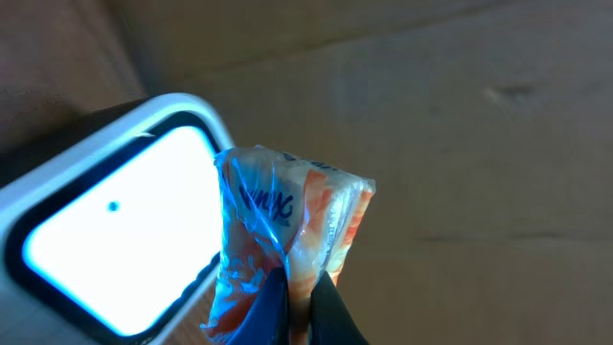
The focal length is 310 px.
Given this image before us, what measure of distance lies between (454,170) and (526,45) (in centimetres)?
7.4

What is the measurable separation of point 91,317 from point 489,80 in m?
0.205

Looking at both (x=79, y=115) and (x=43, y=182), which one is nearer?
(x=43, y=182)

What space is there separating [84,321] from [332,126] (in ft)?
0.511

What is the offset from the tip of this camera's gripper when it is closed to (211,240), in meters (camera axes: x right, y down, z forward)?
(-0.042, -0.003, 0.048)

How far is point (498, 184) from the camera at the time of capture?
186mm

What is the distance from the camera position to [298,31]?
0.180 m

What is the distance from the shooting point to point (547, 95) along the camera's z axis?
158 mm

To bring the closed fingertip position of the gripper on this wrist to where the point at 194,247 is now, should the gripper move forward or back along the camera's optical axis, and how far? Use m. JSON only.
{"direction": "forward", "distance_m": 0.041}

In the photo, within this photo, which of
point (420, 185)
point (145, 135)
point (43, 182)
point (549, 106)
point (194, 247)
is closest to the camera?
point (43, 182)

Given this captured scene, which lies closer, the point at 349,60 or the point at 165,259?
the point at 165,259

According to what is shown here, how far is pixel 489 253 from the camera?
209 mm

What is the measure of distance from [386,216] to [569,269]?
0.119 meters

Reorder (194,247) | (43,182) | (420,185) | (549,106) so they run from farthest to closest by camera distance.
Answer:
1. (420,185)
2. (549,106)
3. (194,247)
4. (43,182)

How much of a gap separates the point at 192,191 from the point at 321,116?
0.100 m

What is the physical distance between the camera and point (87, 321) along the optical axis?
0.341 ft

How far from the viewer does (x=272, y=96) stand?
0.665ft

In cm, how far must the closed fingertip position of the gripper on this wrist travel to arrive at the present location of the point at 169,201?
6.5

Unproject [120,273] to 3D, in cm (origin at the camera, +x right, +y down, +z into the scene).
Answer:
(-6.6, 3.7, 11.1)

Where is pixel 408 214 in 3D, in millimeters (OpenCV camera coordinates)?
(72, 30, 213)

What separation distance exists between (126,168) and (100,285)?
0.135 ft

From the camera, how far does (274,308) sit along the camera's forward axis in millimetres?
68

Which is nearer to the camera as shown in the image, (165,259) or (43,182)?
(43,182)

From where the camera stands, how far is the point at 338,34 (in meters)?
0.175

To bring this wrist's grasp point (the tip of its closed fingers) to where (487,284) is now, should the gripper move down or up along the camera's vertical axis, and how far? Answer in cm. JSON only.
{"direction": "down", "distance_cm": 4.6}

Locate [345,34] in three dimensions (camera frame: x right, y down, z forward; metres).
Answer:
(0.023, -0.077, 0.174)

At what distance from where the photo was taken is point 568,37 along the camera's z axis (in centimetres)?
14.5
